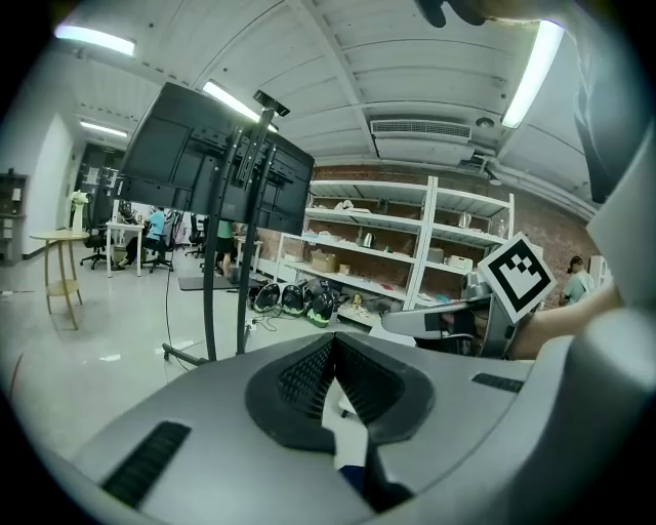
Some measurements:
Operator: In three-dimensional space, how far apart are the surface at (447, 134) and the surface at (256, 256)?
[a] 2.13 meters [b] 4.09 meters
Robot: b
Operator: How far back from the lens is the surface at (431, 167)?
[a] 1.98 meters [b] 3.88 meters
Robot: a
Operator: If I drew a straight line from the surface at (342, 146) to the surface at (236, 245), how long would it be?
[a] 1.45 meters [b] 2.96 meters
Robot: b
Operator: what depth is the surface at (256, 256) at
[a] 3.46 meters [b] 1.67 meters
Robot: a
